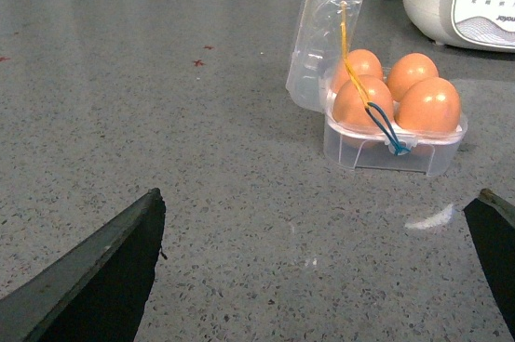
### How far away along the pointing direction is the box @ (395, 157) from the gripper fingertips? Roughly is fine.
approx. 14cm

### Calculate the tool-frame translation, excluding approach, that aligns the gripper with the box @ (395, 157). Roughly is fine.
right: 7cm, then down: 8cm

